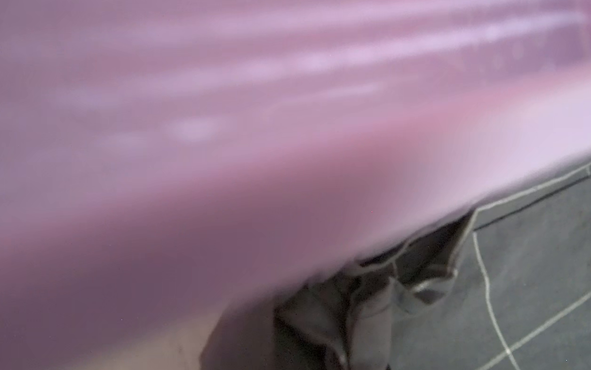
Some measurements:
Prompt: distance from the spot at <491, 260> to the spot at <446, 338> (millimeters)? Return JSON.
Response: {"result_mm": 29}

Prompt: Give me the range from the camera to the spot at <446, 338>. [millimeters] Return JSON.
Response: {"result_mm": 95}

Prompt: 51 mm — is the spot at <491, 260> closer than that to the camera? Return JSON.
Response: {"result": false}

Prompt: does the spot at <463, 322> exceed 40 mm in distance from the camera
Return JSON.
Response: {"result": true}

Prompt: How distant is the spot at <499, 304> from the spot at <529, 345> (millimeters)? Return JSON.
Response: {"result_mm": 18}

